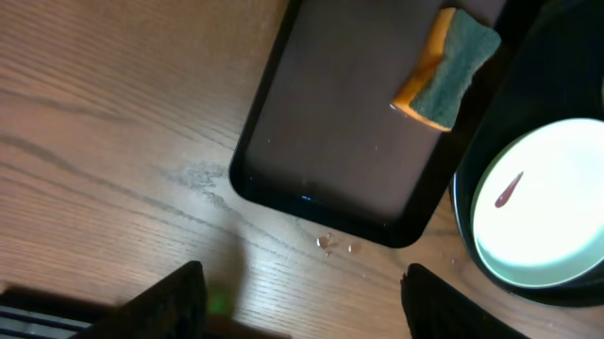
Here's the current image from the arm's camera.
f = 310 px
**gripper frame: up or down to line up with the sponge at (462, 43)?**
Up.

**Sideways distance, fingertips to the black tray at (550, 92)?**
Right 24.5 centimetres.

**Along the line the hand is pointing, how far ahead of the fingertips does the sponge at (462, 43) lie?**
Approx. 20.3 centimetres.

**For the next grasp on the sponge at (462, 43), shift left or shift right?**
Right.

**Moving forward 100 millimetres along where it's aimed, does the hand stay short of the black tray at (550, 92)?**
Yes.

